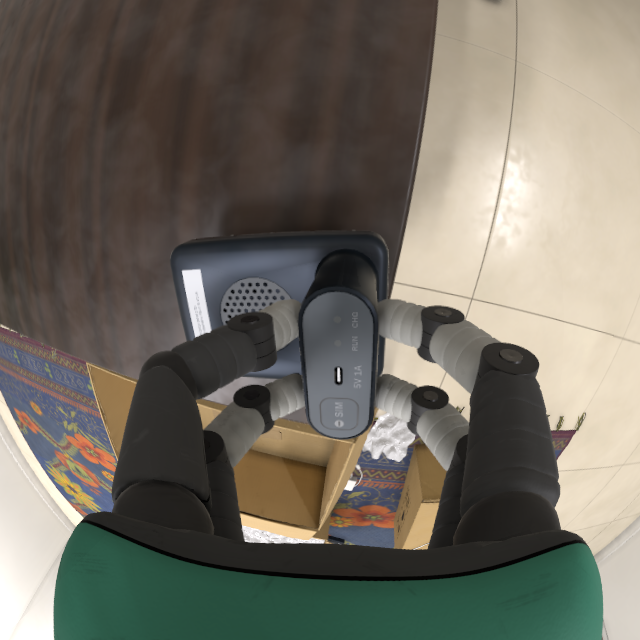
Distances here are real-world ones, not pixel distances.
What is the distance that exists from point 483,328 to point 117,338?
75.2 centimetres

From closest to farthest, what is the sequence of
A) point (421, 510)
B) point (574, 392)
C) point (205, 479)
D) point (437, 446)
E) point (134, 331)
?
point (205, 479) → point (437, 446) → point (134, 331) → point (421, 510) → point (574, 392)

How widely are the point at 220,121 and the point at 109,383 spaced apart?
2.515ft

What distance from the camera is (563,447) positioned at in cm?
83.2

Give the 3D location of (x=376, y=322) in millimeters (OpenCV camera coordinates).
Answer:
(21, 1, 112)

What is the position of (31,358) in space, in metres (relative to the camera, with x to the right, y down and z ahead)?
(-1.366, 0.182, 1.011)

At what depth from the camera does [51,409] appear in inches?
44.93

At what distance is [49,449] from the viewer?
4.481 feet

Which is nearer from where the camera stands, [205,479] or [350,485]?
[205,479]

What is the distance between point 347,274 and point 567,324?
858 mm

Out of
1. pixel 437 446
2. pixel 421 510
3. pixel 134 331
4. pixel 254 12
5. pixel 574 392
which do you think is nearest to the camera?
pixel 437 446

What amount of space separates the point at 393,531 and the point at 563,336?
104.2 cm

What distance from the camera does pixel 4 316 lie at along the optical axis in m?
0.305

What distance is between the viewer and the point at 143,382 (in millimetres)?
69

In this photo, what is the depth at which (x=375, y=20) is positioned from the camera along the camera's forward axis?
142mm

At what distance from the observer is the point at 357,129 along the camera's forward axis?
18.0cm

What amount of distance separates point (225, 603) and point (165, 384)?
5.6 cm

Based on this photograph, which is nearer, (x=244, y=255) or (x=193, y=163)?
(x=244, y=255)

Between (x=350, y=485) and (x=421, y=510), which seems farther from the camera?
(x=350, y=485)

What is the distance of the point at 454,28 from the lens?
42.1 cm

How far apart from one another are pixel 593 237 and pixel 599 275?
0.364ft

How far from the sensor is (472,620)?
0.058 ft

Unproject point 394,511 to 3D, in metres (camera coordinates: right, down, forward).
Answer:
(0.294, 0.756, 1.040)
